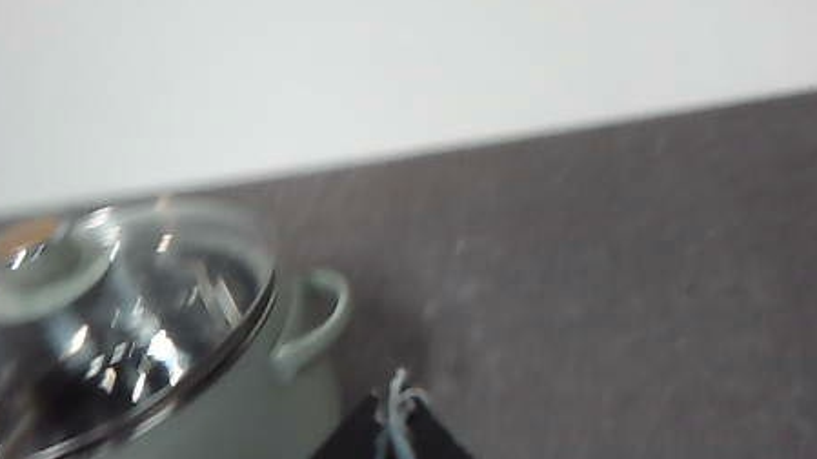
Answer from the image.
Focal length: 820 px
Prompt: In the image, does the pot seen at [122, 387] appear to the left of the gripper?
Response: yes

Prompt: Which way, right or left, should the lid be shifted to be centred horizontally in the image?
Response: right

Prompt: Should the pot seen at [122, 387] go down or up in the frame in order to reach the lid?
Response: up

